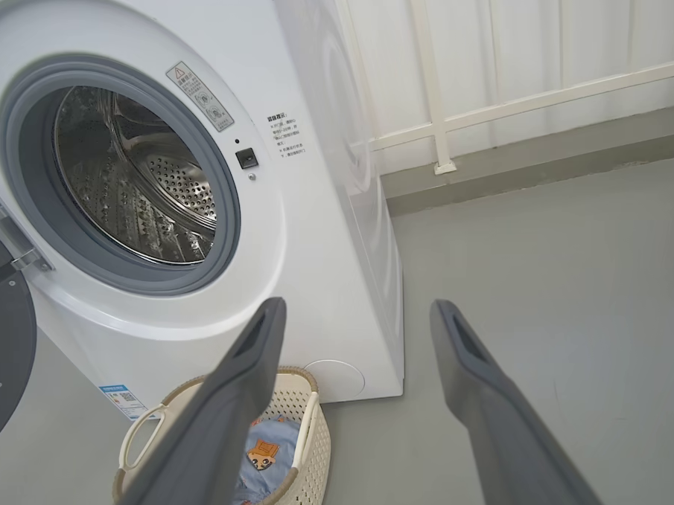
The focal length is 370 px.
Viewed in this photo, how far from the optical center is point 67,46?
375mm

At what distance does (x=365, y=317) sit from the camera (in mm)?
503

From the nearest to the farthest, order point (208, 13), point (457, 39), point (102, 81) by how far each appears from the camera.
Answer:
point (208, 13)
point (102, 81)
point (457, 39)

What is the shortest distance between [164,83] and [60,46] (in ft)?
0.379

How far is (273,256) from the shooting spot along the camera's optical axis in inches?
19.13

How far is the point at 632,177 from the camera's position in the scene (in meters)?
0.987

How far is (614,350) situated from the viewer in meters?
0.565

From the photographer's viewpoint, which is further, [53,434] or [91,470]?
[53,434]

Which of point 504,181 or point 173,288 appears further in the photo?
point 504,181

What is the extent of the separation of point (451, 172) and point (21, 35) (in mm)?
1060

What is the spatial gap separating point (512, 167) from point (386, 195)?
15.58 inches

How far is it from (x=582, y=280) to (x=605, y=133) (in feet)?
2.138

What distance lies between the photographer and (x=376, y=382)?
577 millimetres

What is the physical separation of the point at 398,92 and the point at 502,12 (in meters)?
0.333

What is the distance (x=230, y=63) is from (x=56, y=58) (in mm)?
203

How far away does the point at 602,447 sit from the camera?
1.500 ft

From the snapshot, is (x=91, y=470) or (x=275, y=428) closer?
(x=275, y=428)

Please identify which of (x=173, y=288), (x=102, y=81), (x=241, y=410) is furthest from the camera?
(x=173, y=288)

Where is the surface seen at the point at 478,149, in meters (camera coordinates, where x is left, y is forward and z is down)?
(-0.480, 1.226, -0.349)

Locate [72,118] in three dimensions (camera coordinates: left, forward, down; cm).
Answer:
(38.4, 52.5, -19.5)

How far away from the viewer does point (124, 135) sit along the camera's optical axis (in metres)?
0.661

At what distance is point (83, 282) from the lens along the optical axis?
0.559 meters

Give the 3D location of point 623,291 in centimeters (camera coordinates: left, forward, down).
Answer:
(-53.4, 65.9, 7.4)
